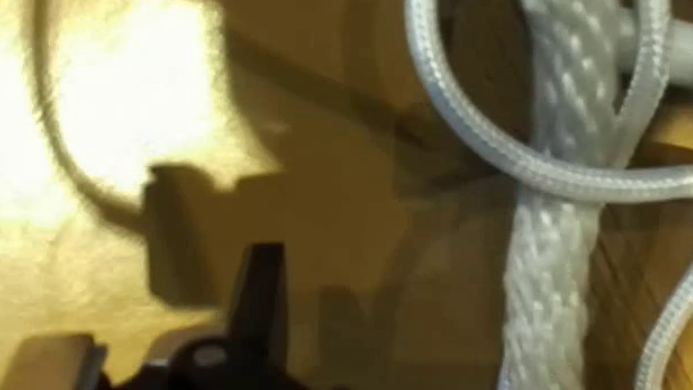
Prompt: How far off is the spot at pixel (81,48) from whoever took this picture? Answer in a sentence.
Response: It's about 186 mm away.

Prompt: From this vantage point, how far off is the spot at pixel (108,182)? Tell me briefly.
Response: 193 mm or so.

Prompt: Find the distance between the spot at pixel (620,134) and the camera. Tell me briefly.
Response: Around 179 mm.

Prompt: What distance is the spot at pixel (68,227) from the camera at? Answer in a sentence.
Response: I'd estimate 196 mm.

